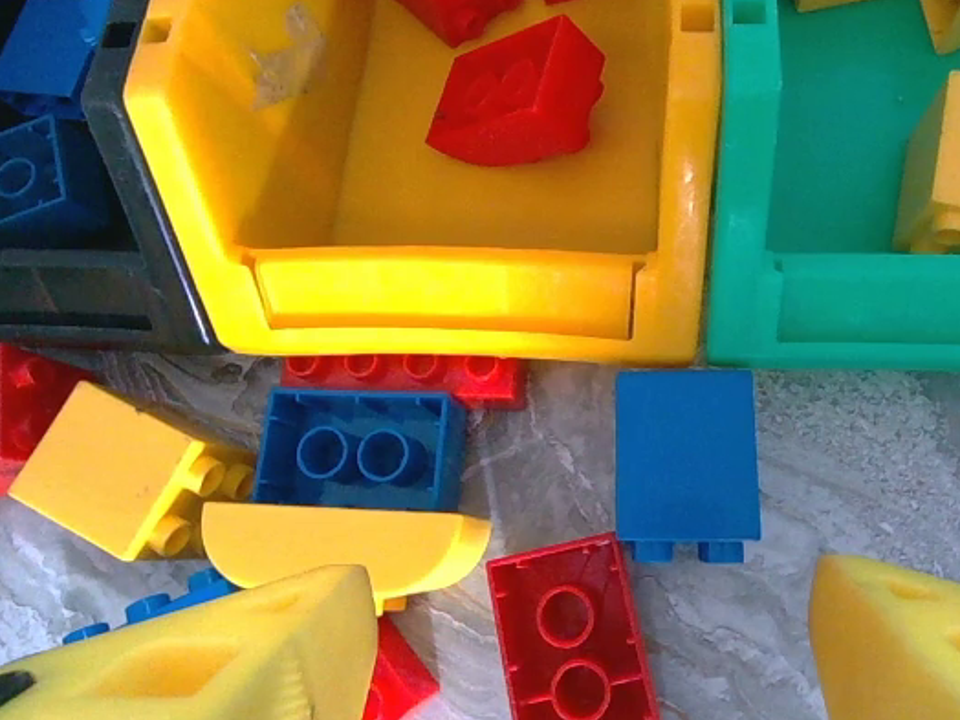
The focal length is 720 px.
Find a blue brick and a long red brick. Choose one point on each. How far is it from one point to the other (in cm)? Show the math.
Blue brick: at (686, 462), depth ≈ 16.1 cm
Long red brick: at (574, 654), depth ≈ 16.2 cm
Difference across the image ≈ 5.1 cm
Depth difference = 16.2 − 16.1 = 0.1 cm
Distance = √(difference across the image² + depth difference²) = √(5.1² + 0.1²) = 5.1 cm
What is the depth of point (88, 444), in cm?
17.7
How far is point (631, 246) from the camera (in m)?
0.21
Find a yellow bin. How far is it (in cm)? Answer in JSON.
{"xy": [446, 292], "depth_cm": 16.9}
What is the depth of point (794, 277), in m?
0.15
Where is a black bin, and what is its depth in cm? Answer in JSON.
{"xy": [70, 292], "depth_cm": 18.2}
